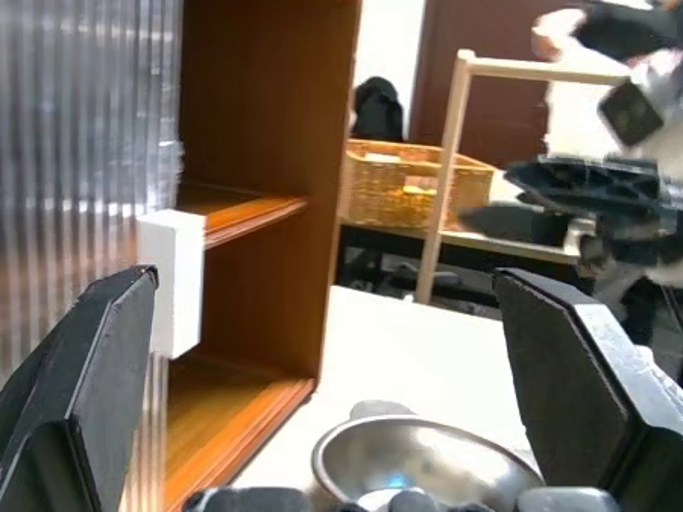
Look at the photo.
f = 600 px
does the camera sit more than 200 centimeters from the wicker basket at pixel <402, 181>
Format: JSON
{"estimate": false}
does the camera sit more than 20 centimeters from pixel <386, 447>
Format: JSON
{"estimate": true}
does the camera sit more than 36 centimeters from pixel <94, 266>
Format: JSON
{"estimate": false}
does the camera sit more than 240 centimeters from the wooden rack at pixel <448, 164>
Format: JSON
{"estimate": false}
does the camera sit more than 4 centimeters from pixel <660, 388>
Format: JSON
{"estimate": true}
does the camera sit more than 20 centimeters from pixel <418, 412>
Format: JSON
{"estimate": true}
